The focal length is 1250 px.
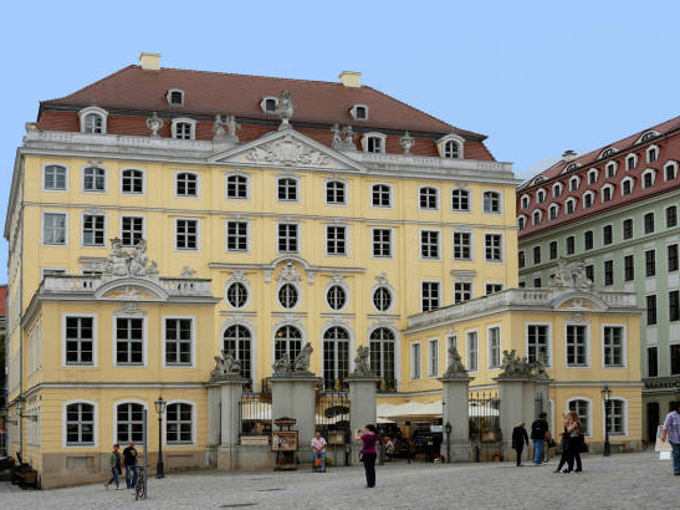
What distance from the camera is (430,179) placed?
70563 millimetres

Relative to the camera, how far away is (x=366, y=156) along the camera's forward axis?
6977 centimetres

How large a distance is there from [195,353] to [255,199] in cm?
1787

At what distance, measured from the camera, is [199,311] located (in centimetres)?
5100

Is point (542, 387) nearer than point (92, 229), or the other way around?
point (542, 387)

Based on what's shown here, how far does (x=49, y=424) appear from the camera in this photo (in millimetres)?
48094

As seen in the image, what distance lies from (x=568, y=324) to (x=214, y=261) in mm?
19139

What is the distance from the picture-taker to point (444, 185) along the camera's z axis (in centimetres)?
7088

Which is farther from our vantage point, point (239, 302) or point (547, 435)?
point (239, 302)

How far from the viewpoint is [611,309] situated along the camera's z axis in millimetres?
58179

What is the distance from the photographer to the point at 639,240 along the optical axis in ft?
242

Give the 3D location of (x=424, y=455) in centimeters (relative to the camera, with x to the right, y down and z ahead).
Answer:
(348, 827, 5157)

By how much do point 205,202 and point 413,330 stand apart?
43.0ft

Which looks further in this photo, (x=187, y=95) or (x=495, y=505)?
(x=187, y=95)

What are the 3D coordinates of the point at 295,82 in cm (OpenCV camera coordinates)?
(-273, -1051, 7635)

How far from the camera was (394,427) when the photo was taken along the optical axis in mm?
61629

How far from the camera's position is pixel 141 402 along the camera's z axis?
49413 mm

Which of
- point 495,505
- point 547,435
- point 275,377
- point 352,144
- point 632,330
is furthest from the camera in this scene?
point 352,144

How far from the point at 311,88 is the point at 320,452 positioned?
117 ft

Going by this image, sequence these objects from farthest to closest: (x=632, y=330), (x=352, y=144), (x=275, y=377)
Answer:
(x=352, y=144) → (x=632, y=330) → (x=275, y=377)

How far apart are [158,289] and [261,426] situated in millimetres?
6865

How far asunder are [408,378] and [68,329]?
78.7ft

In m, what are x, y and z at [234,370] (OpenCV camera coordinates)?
(-4.12, 4.48, 48.67)
